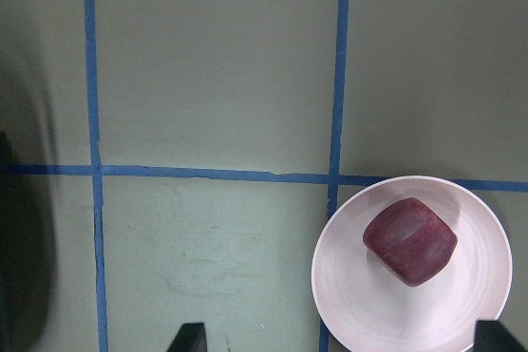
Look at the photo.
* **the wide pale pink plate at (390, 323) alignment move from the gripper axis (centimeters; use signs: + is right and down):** (+7.1, +12.8)
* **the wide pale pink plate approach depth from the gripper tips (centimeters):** 29.7
